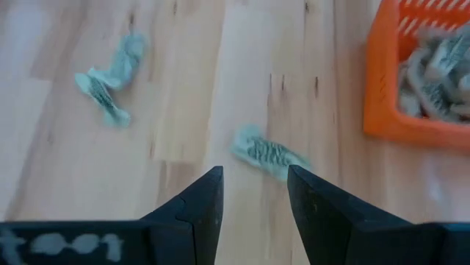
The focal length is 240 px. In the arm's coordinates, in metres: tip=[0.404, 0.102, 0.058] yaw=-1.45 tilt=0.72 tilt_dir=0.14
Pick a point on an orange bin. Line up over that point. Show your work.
Orange bin: at (404, 15)
Spot straight below the gripper: (253, 193)
Error right in the image ≈ 0.116 m
Error up in the image ≈ 0.127 m
Image right, in the arm's axes = (cos(yaw), sin(yaw)) = (cos(-1.45), sin(-1.45)) = (0.121, -0.993)
Image up, in the arm's axes = (-sin(yaw), cos(yaw)) = (0.993, 0.121)
Move = error right × image right + error up × image up = 0.116 × (0.121, -0.993) + 0.127 × (0.993, 0.121) = (0.140, -0.100) m
Target = tip + move = (0.404, 0.102) + (0.140, -0.100) = (0.544, 0.002) m
Length of the move = √(0.140² + (-0.100)²) = 0.172 m
Already lined up (within 0.02 m)? 0.172 ≥ 0.02, so no
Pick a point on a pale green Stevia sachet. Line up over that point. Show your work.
Pale green Stevia sachet: at (266, 154)
Spot straight below the gripper: (253, 193)
Error right in the image ≈ 0.009 m
Error up in the image ≈ 0.025 m
Image right, in the arm's axes = (cos(yaw), sin(yaw)) = (cos(-1.45), sin(-1.45)) = (0.121, -0.993)
Image up, in the arm's axes = (-sin(yaw), cos(yaw)) = (0.993, 0.121)
Move = error right × image right + error up × image up = 0.009 × (0.121, -0.993) + 0.025 × (0.993, 0.121) = (0.026, -0.006) m
Target = tip + move = (0.404, 0.102) + (0.026, -0.006) = (0.430, 0.096) m
Length of the move = √(0.026² + (-0.006)²) = 0.027 m
Already lined up (within 0.02 m)? 0.027 ≥ 0.02, so no
